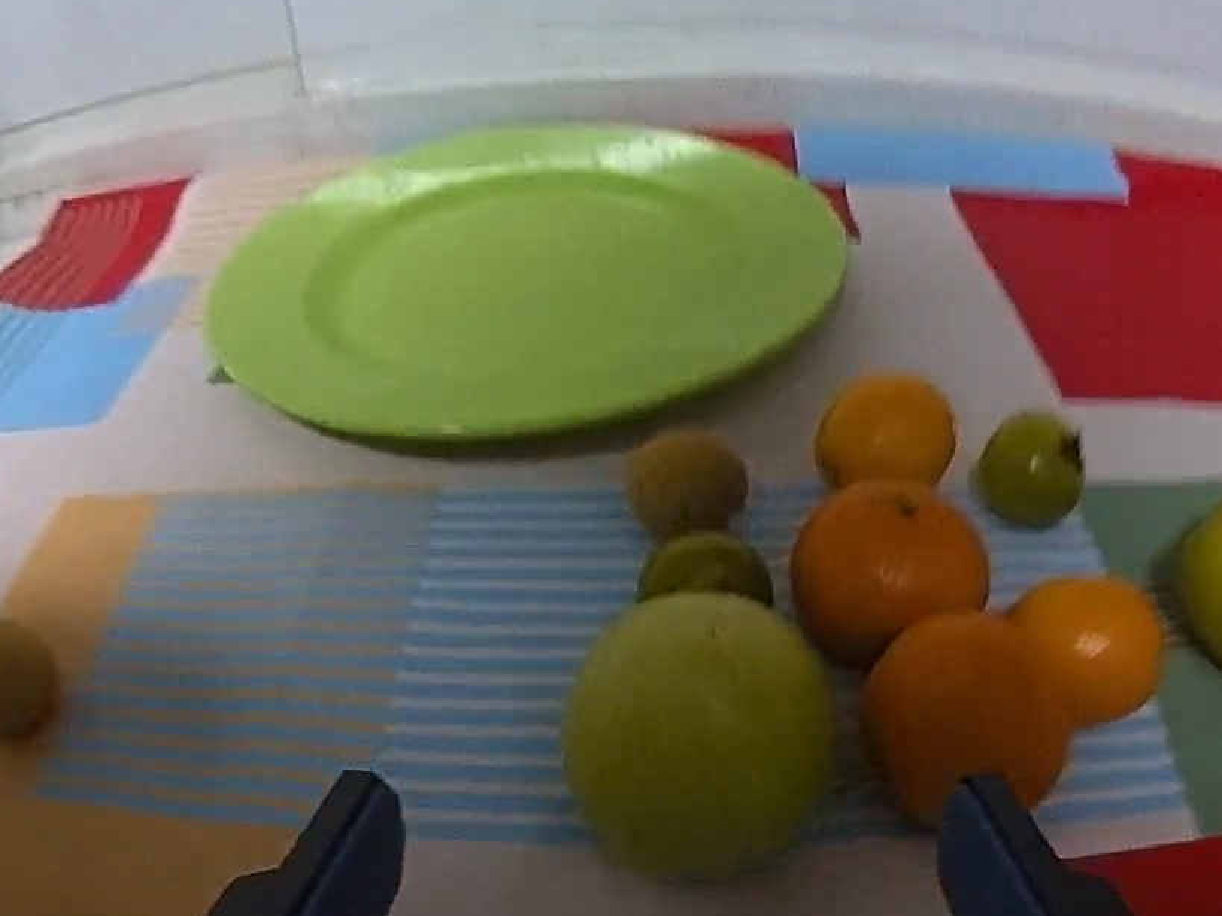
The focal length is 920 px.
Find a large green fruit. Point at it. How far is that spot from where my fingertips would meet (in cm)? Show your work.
Where the fingertips would meet: at (677, 783), depth ≈ 12.9 cm
Large green fruit: at (702, 706), depth ≈ 13.9 cm
Forward = object depth - fingertip depth = 13.9 - 12.9 = 1.0 cm
Right of the fingertips ≈ 0.4 cm
Down from the fingertips ≈ -1.0 cm
Total distance = √(forward² + right² + down²) = √(1.0² + 0.4² + (-1.0)²) = 1.5 cm
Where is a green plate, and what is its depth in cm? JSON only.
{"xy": [552, 275], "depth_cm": 31.0}
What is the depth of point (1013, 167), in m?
0.37
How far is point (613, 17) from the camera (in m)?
0.37
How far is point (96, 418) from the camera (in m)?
0.27
